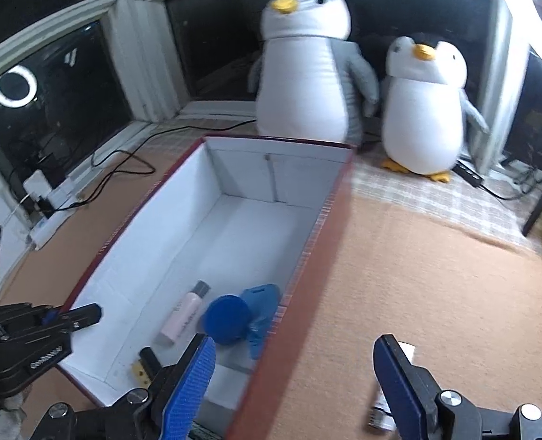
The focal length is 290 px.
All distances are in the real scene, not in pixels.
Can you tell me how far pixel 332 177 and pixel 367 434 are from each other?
0.873 feet

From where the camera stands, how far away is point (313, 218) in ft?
1.192

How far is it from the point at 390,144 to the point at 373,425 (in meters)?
0.357

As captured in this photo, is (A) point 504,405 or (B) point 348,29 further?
(B) point 348,29

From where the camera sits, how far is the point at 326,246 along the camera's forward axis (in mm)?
249

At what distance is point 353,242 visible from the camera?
330 mm

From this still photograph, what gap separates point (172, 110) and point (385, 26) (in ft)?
1.737

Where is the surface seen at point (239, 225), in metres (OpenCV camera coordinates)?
(-0.040, 0.007, 0.375)

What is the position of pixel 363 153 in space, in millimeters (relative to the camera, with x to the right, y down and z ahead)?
(150, -113, 459)

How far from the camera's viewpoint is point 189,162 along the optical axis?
0.338 meters

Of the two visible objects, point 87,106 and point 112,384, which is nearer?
point 112,384

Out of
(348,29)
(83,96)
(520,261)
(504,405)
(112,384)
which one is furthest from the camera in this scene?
(83,96)

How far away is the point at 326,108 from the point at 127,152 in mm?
456

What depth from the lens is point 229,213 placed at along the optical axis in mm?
394

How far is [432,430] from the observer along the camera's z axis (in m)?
0.052

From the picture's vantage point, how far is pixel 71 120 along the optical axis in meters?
0.529

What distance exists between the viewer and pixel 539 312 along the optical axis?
0.215m

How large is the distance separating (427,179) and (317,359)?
0.311 meters

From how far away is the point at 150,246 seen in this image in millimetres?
307

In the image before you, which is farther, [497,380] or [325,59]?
[325,59]

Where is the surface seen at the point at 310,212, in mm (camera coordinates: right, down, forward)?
(50, -10, 372)

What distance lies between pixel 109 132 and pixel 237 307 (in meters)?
0.604

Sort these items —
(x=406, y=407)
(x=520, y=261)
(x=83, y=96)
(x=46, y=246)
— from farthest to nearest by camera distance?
(x=83, y=96) > (x=46, y=246) > (x=520, y=261) > (x=406, y=407)
